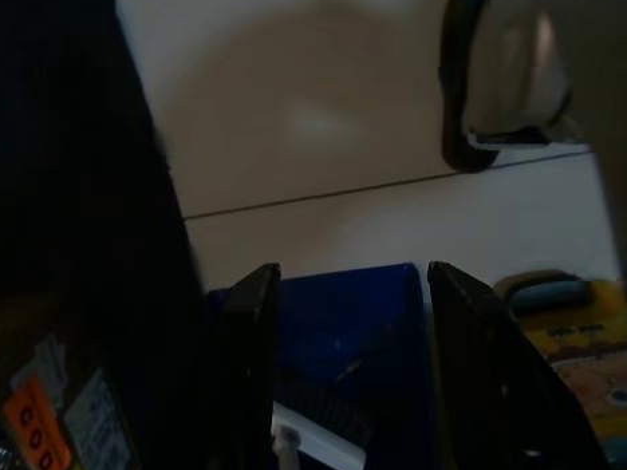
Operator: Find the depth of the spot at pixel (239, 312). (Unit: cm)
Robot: 8.4 centimetres
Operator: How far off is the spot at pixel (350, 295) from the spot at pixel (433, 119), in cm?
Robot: 20.5 centimetres
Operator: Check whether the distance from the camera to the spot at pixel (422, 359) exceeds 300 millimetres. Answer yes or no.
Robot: yes
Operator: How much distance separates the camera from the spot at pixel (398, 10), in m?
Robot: 0.507 metres
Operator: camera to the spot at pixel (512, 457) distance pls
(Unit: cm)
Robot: 7.0 centimetres
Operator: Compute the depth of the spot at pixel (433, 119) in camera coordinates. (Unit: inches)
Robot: 21.4 inches
